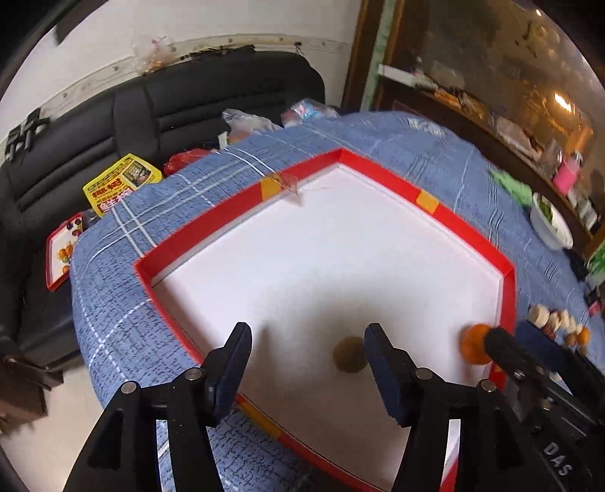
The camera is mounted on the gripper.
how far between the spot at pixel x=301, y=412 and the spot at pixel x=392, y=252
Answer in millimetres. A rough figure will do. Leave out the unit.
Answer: 149
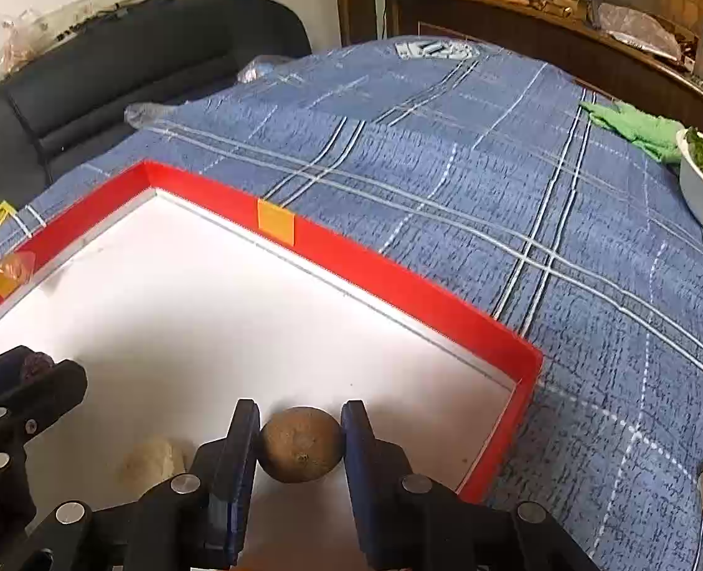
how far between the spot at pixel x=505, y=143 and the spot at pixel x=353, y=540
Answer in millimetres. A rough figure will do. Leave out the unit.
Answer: 297
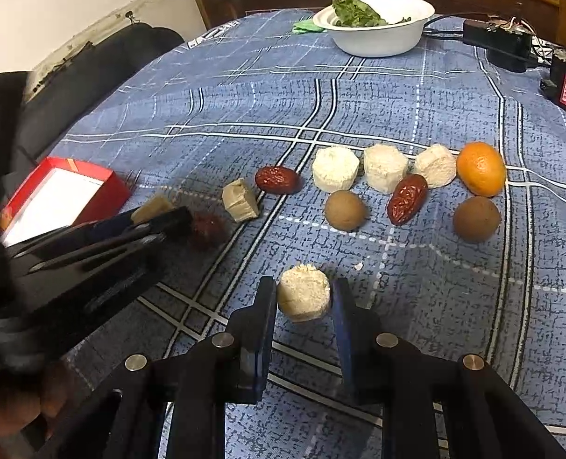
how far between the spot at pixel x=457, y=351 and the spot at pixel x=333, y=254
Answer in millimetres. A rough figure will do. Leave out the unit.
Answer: 79
